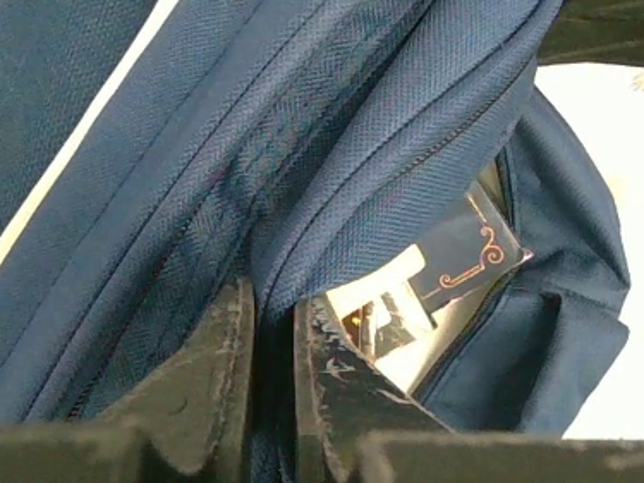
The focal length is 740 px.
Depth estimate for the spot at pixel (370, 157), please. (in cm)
~13.1 centimeters.
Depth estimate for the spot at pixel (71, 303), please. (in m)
~0.131 meters.
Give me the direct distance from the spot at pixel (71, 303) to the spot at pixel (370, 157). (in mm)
~59 millimeters.
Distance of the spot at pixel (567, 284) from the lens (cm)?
~34.8 centimeters.
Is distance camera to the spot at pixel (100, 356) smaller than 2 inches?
No.
